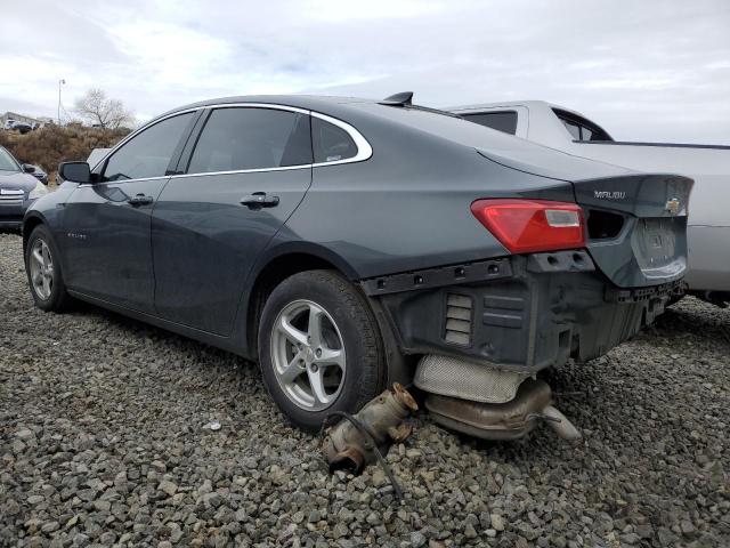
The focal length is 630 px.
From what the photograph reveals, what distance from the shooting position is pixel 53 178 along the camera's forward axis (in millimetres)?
30594

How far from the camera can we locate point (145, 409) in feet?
10.1

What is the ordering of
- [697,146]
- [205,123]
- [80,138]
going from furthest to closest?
[80,138] > [697,146] > [205,123]

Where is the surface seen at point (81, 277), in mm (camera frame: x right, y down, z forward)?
(-1940, 27, 4328)

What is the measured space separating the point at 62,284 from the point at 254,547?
3.27 meters

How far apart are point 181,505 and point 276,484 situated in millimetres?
348

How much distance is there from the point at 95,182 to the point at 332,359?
2.53 metres

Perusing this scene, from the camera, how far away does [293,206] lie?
2787 millimetres

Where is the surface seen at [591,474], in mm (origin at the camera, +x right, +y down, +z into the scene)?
(929, 822, 2596)

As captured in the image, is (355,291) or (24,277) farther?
(24,277)

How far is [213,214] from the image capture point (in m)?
3.14

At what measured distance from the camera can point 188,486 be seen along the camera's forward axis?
237cm

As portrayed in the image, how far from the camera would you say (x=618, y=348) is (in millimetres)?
4359

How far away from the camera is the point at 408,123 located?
2766 millimetres

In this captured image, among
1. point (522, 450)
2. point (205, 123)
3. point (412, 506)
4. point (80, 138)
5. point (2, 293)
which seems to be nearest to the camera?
point (412, 506)

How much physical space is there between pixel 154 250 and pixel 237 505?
177cm

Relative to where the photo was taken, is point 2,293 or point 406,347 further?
point 2,293

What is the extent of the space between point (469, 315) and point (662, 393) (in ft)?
6.22

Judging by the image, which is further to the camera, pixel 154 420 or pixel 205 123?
pixel 205 123

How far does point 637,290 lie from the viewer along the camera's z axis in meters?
2.56

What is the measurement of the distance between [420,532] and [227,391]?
1.57 m

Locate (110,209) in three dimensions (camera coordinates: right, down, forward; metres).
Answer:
(-1.59, -0.40, 3.95)

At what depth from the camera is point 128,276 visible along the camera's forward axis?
12.6ft
